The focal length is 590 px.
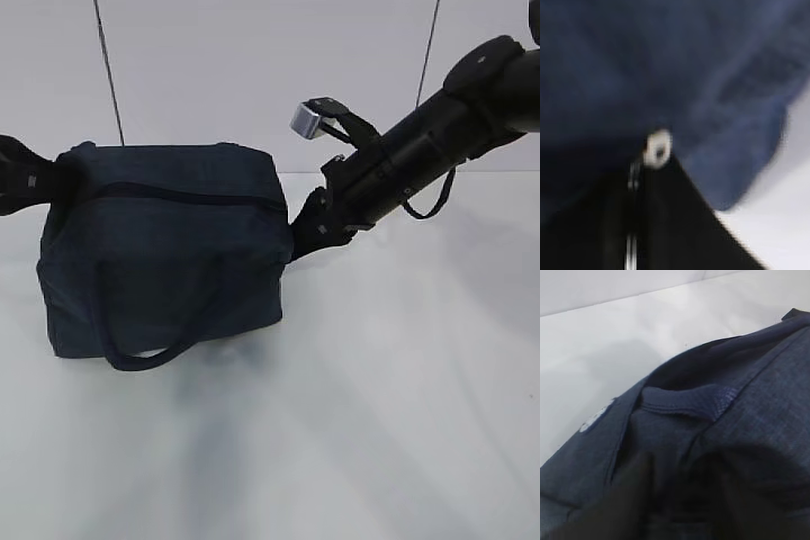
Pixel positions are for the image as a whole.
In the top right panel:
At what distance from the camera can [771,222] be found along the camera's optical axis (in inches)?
8.63

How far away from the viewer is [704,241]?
0.274 ft

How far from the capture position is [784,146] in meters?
0.221

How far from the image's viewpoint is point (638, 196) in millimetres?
104

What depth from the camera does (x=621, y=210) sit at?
0.095 meters

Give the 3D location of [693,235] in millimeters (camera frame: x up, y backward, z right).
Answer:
(-14, -85, 2)

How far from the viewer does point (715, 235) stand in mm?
86

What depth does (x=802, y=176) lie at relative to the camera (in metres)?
0.218

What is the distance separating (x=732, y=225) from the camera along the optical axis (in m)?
0.224

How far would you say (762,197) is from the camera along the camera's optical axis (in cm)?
22.1

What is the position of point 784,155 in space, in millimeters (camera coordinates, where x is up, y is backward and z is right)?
(-7, -221, 39)
